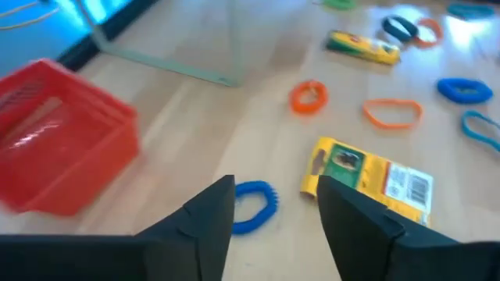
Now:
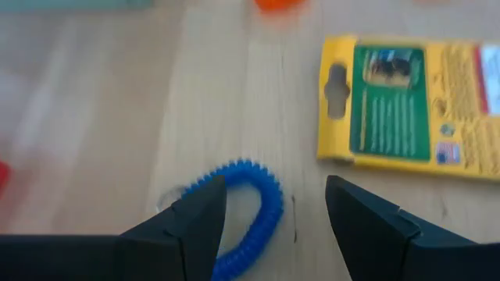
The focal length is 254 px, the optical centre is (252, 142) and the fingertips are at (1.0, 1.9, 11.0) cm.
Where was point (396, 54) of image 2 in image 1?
[351, 153]
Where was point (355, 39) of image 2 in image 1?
[334, 140]
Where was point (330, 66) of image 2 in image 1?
[318, 149]
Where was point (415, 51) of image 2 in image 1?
[360, 155]
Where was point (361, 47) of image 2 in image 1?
[336, 144]
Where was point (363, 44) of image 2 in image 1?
[337, 144]
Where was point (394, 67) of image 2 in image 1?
[348, 159]
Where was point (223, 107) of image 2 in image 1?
[259, 153]
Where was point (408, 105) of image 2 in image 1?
[349, 179]
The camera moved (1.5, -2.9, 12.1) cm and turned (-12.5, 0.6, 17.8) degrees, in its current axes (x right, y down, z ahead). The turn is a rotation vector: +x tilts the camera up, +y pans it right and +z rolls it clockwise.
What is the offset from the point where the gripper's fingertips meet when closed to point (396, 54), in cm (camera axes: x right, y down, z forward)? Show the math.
Same point in image 1: (351, 153)
Lens distortion: small
Without the rotation = (351, 153) rotated by (12.5, -0.6, -17.8) degrees = (341, 67)
Shift in x = 341 - 396 = -55 px
Pixels from centre = 341 - 252 = 89 px
Depth = (focal length * move right - pixels from centre * move ahead) / shift = (254 * 1.5 - 89 * 12.1) / (-55) = (381 - 1076.9) / (-55) = -695.9 / (-55) = 12.7 cm
Right of the camera = (x - centre x) * depth / focal length = (396 - 252) * 12.7 / 254 = 7.2 cm
Down from the camera = (y - centre y) * depth / focal length = (54 - 142) * 12.7 / 254 = -4.4 cm
From the fingertips = (right, down, depth) - fingertips = (7.2, -4.4, 12.7) - (1.0, 1.9, 11.0) = (6.2, -6.3, 1.7) cm
Is that point where the fingertips would close? no
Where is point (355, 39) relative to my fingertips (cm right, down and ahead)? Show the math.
Same point in image 1: (334, 140)
Lens distortion: small
Without the rotation = (334, 140) rotated by (12.5, -0.6, -17.8) degrees = (321, 59)
Shift in x = 321 - 355 = -34 px
Pixels from centre = 321 - 252 = 69 px
Depth = (focal length * move right - pixels from centre * move ahead) / shift = (254 * 1.5 - 69 * 12.1) / (-34) = (381 - 834.9) / (-34) = -453.9 / (-34) = 13.3 cm
Right of the camera = (x - centre x) * depth / focal length = (355 - 252) * 13.3 / 254 = 5.4 cm
Down from the camera = (y - centre y) * depth / focal length = (39 - 142) * 13.3 / 254 = -5.4 cm
From the fingertips = (right, down, depth) - fingertips = (5.4, -5.4, 13.3) - (1.0, 1.9, 11.0) = (4.4, -7.3, 2.3) cm
Is that point where the fingertips would close? no
